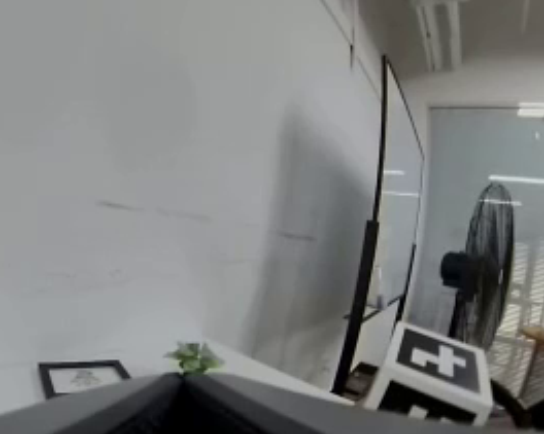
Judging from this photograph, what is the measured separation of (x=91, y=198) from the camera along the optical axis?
0.484m

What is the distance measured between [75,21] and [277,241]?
856mm

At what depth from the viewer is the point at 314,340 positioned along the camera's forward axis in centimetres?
152.0

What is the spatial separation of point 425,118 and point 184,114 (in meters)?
2.508

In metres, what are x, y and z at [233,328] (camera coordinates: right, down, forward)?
(-0.104, 0.337, 0.908)

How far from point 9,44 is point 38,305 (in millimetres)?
441

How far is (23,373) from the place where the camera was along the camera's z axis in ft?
1.154

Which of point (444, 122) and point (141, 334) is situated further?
point (444, 122)

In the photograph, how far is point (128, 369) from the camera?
490 mm

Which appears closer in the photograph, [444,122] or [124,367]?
[124,367]

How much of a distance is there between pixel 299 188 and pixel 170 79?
67.0cm

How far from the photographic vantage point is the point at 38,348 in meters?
0.402

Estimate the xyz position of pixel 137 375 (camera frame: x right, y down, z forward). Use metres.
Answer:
(-0.228, 0.291, 0.481)

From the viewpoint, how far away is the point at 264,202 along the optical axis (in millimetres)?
978

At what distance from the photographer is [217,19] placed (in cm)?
72.8

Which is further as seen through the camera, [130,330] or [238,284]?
[238,284]

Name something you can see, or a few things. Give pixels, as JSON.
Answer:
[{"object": "black pedestal fan", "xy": [485, 266]}]

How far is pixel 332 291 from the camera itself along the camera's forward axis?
1.633 m
